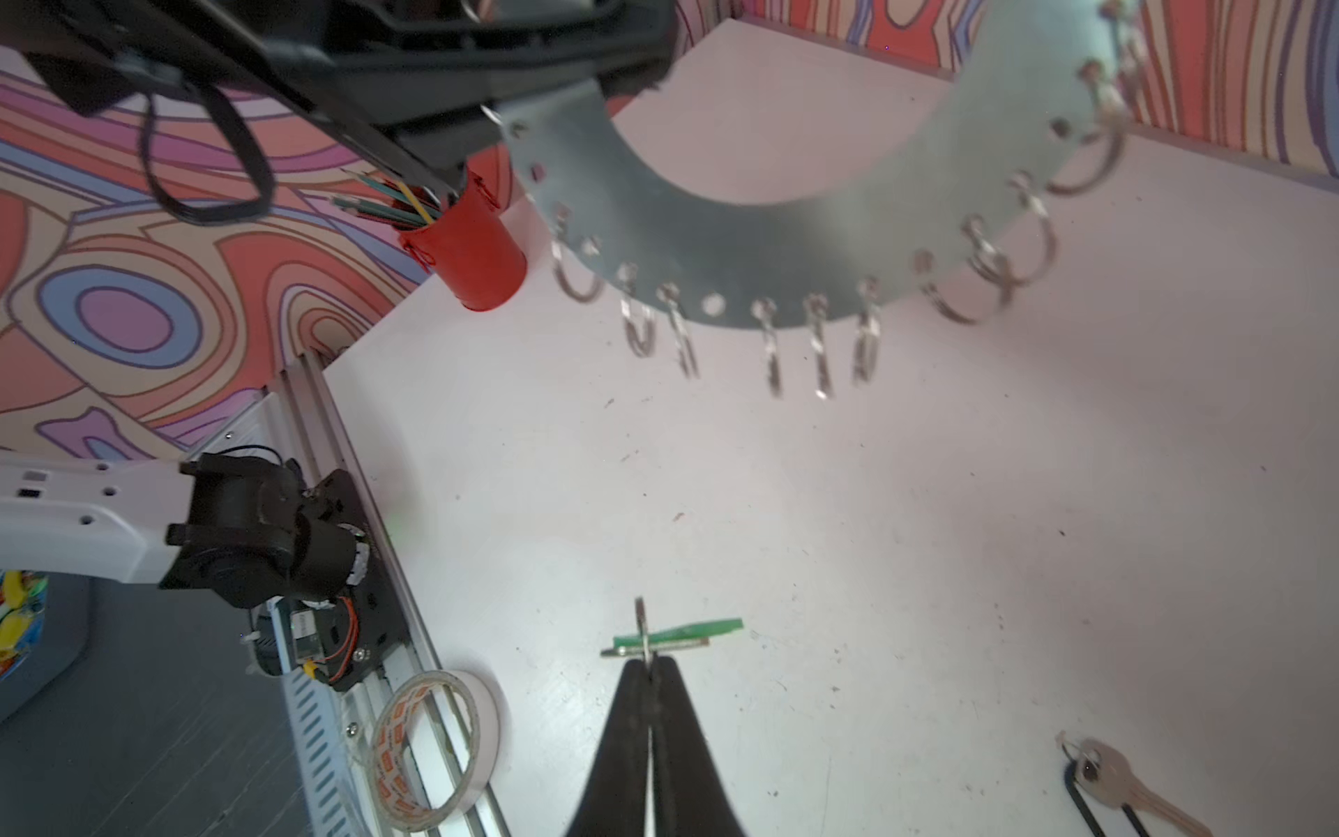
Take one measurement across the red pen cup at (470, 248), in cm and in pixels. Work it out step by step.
Actual size ≈ 10.8 cm
Edge pixels: (441, 214), (511, 296)
Size in the image = √((511 − 441)² + (296 − 214)²) = 108 px
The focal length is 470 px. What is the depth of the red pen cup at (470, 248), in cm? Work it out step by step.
Distance from the camera = focal length × actual size ÷ size in the image = 470 × 10.8 ÷ 108 = 47.0 cm
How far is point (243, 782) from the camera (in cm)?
37.4
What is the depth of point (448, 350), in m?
0.531
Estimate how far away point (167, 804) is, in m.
0.384
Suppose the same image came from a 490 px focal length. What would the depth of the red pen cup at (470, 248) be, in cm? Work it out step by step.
Distance from the camera = focal length × actual size ÷ size in the image = 490 × 10.8 ÷ 108 = 49.0 cm
